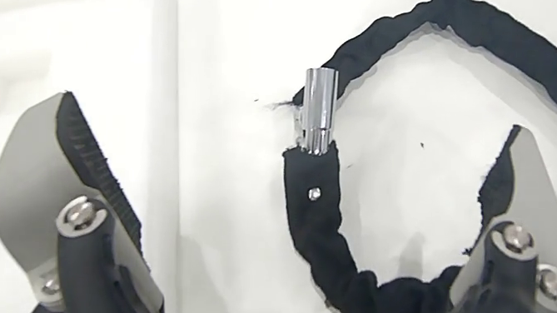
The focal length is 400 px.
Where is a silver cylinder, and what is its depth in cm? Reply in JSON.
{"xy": [317, 107], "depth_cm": 22.2}
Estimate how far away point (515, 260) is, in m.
0.08
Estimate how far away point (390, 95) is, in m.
0.26
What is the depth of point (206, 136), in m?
0.26
